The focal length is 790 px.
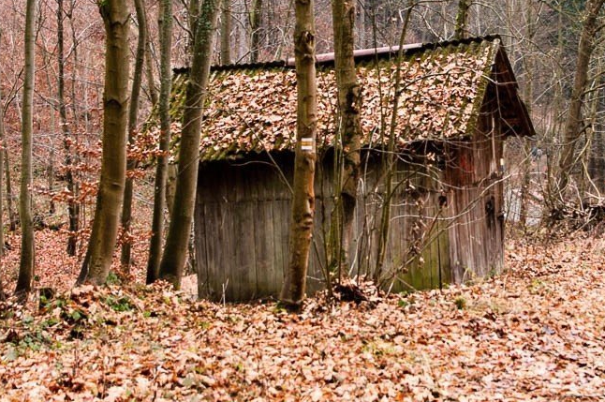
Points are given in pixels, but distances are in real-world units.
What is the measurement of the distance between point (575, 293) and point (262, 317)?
4792 millimetres

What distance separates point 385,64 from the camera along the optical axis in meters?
13.4

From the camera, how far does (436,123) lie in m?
12.2

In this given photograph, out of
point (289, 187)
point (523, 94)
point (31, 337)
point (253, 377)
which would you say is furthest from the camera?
point (523, 94)

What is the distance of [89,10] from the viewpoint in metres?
26.4

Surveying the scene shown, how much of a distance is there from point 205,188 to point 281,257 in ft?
6.47

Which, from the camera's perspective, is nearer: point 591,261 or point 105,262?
point 105,262

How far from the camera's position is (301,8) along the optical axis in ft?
28.9

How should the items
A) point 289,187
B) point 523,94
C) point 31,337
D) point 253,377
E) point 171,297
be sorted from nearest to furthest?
point 253,377 < point 31,337 < point 171,297 < point 289,187 < point 523,94

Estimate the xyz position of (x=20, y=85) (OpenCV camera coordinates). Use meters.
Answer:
(-8.35, -3.46, 24.35)

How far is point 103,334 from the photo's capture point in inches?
328

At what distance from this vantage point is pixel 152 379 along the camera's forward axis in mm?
6578

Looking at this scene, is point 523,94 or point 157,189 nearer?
point 157,189

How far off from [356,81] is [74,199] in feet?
20.7

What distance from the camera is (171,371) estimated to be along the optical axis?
22.0 feet

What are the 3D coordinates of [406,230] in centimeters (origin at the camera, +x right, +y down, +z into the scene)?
(175, 48, 1303)

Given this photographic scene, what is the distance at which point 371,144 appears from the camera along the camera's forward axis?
37.8 feet

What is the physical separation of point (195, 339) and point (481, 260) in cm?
791

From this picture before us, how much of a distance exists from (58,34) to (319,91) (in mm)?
9163

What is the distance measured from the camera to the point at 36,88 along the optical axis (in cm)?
2654

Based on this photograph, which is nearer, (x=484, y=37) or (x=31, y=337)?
(x=31, y=337)

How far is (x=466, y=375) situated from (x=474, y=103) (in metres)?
6.21

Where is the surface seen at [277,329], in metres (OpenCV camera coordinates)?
(-0.25, 1.37, 8.57)
